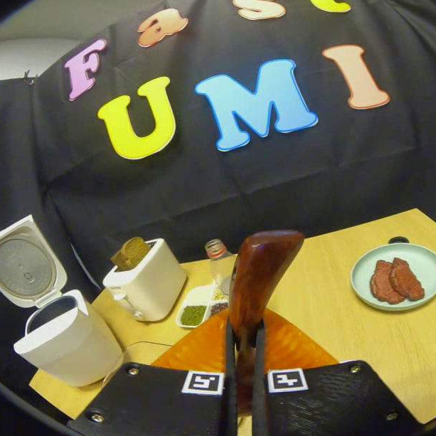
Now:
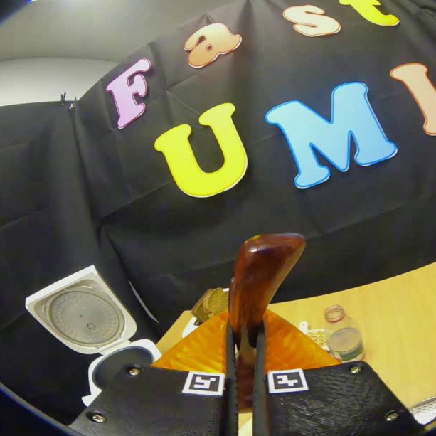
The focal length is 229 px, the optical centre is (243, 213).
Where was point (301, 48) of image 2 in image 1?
[240, 30]
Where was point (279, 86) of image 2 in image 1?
[212, 62]
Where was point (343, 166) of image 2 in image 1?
[263, 132]
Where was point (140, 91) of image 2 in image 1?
[92, 67]
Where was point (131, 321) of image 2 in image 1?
[61, 271]
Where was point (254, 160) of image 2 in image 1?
[183, 126]
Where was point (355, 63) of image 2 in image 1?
[289, 43]
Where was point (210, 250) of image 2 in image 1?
[139, 211]
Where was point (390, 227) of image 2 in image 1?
[307, 191]
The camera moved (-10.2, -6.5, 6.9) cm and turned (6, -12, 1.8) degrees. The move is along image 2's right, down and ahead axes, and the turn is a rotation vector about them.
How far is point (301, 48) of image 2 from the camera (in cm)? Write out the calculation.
Match in image 1: (240, 30)
Lens distortion: too large to triangulate
Depth ≈ 56.0 cm
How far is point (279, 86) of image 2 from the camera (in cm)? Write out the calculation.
Match in image 1: (212, 62)
Lens distortion: too large to triangulate
Depth ≈ 62.4 cm
